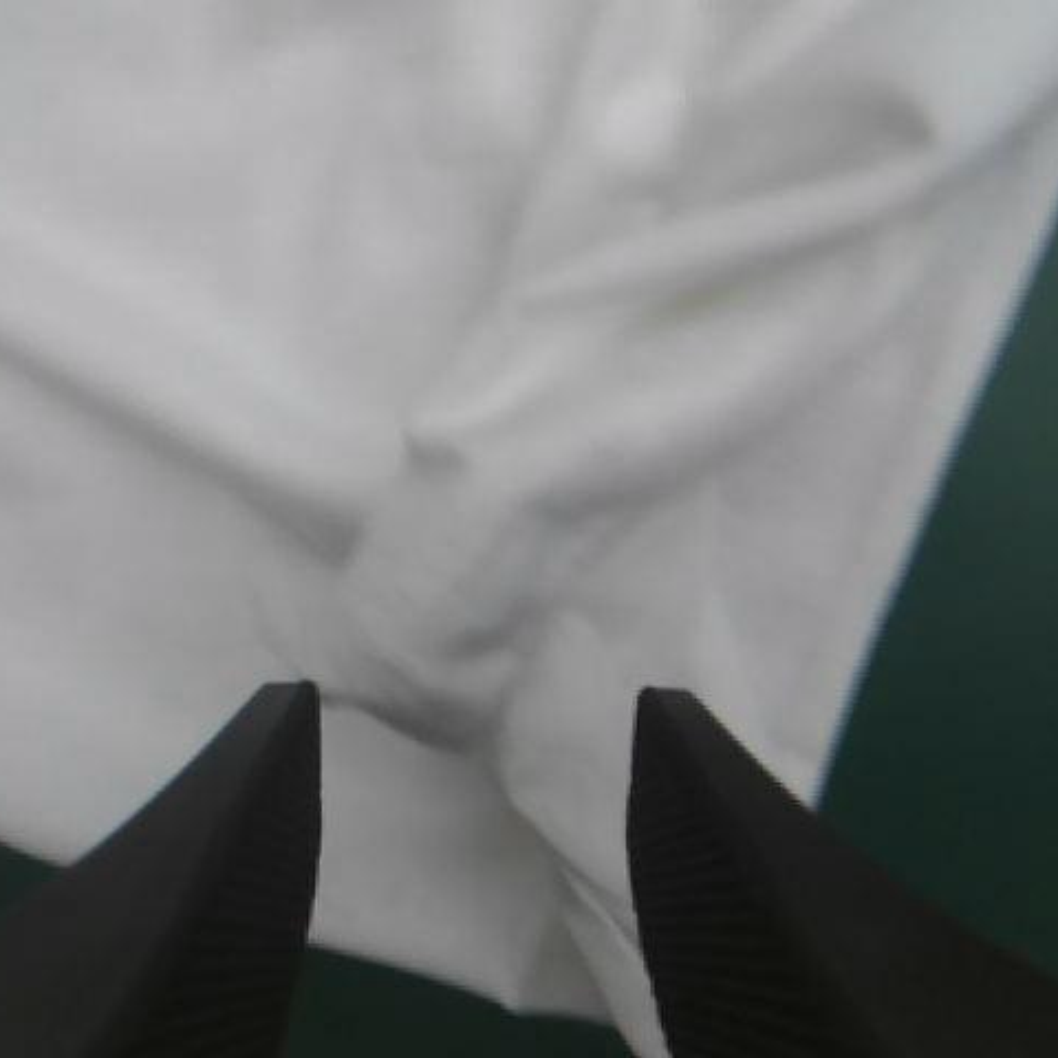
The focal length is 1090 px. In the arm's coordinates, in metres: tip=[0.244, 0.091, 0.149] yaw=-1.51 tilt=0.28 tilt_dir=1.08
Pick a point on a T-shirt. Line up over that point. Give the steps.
T-shirt: at (477, 364)
Where the gripper would land: (563, 589)
Offset right in the picture ≈ -0.016 m
Offset up in the picture ≈ 0.038 m
Picture right, in the arm's axes = (cos(yaw), sin(yaw)) = (cos(-1.51), sin(-1.51)) = (0.061, -0.998)
Picture up, in the arm's axes = (-sin(yaw), cos(yaw)) = (0.998, 0.061)
Move = offset right × picture right + offset up × picture up = -0.016 × (0.061, -0.998) + 0.038 × (0.998, 0.061) = (0.037, 0.018) m
Goal = tip + move = (0.244, 0.091) + (0.037, 0.018) = (0.281, 0.109) m
Length of the move = √(0.037² + 0.018²) = 0.041 m
Lined up to begin with (within 0.02 m)? 0.041 ≥ 0.02, so no
